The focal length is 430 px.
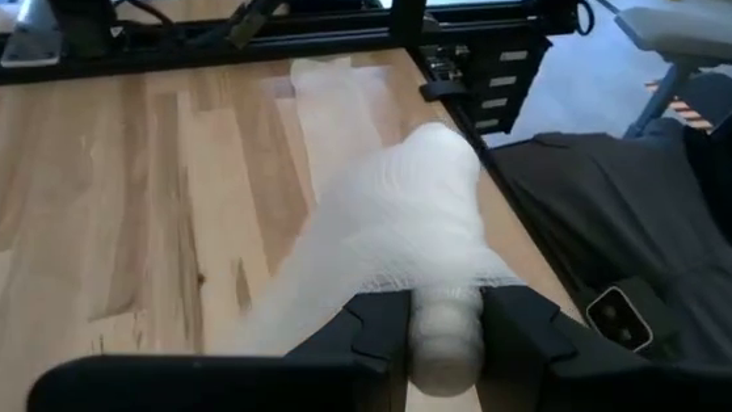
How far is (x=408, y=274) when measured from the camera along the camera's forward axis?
89mm

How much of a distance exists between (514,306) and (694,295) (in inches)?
18.89

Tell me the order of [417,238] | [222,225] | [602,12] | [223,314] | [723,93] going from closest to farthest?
[417,238], [223,314], [222,225], [723,93], [602,12]

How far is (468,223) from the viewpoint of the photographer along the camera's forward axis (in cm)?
10.5

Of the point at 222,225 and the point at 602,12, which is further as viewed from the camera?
the point at 602,12

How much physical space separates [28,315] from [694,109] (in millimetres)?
2146

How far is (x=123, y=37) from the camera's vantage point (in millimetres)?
488

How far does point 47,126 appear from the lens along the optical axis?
425 mm

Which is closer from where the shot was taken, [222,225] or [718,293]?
[222,225]

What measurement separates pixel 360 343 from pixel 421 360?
2.4cm

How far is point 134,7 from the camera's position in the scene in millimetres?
541

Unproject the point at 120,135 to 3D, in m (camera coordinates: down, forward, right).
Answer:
(-0.069, 0.425, -0.241)

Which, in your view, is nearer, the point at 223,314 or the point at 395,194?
the point at 395,194

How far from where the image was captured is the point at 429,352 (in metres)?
0.080

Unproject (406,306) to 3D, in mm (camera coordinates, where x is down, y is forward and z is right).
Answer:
(18, 76, 7)

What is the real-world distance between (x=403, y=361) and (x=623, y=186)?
1.786 ft

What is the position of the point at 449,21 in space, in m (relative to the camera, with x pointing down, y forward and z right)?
(-0.267, 0.606, 0.121)

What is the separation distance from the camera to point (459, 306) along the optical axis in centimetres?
8.4

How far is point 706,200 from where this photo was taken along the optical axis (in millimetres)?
508

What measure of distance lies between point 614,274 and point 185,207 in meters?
0.463

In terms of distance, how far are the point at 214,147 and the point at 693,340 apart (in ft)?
1.655

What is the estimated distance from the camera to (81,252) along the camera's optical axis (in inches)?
13.38

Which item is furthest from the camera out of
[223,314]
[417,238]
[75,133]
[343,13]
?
[343,13]
